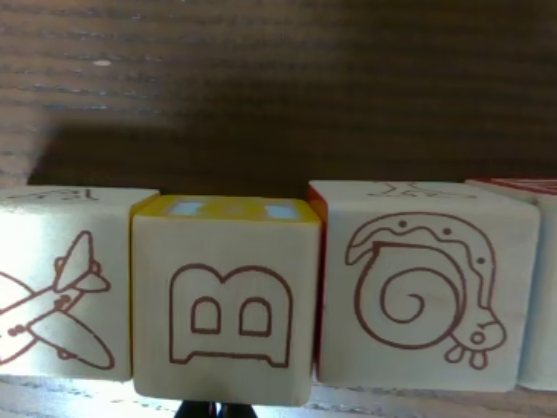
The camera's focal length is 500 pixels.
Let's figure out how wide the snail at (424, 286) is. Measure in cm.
2.0 cm
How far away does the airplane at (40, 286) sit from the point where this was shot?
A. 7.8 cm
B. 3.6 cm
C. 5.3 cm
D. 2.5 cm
A. 7.8 cm
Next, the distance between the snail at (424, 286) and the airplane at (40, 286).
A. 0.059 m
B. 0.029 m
A. 0.059 m
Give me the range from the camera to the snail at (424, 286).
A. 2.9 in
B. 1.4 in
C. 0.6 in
A. 2.9 in
